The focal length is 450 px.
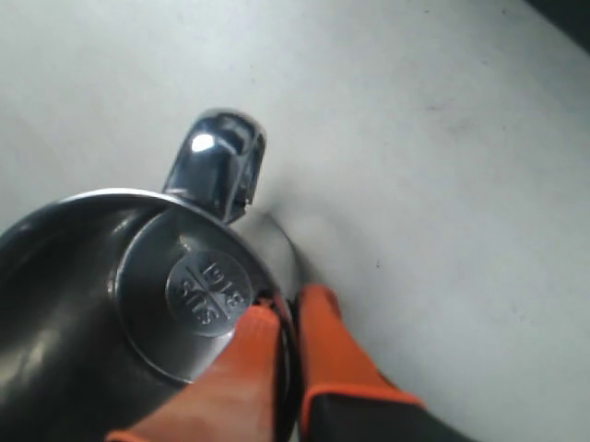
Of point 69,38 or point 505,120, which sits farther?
point 69,38

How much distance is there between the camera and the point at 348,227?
0.179m

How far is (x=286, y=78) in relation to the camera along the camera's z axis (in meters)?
0.179

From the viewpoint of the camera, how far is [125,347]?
5.44 inches

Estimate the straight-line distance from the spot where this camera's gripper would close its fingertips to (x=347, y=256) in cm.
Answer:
6.4

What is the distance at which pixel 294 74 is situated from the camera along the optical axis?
0.179 m

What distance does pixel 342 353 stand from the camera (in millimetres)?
84

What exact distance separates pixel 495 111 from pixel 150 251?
0.425 feet

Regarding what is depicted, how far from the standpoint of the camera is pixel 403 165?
0.174m

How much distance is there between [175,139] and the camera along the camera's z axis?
0.189 metres

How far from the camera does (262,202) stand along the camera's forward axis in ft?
0.603

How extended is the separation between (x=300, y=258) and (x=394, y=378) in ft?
0.196

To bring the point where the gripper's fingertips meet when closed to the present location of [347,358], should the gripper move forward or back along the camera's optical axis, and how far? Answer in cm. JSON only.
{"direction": "back", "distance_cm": 3.8}

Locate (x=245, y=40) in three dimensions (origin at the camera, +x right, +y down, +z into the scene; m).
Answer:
(-0.019, -0.064, 0.181)

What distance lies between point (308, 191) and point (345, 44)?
0.058 m

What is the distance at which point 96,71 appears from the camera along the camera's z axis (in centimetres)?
19.3

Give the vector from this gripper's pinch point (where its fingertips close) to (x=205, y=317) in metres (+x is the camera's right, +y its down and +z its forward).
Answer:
(-0.026, 0.003, 0.017)

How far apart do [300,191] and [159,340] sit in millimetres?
76

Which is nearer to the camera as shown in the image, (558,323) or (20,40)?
(558,323)

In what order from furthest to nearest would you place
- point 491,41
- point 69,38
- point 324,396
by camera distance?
point 69,38, point 491,41, point 324,396

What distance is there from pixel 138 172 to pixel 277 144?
6.1cm

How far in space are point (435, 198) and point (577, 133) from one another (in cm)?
5.3

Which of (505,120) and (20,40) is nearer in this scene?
(505,120)

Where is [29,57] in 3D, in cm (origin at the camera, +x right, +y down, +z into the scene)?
(-11.4, -6.2, 19.8)

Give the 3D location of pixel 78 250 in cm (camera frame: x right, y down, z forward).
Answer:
(-5.8, 1.3, 12.5)

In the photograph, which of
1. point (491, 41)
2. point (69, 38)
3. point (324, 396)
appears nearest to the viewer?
point (324, 396)

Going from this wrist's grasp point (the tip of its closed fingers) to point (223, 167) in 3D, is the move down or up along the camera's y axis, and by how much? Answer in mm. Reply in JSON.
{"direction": "up", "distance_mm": 41}
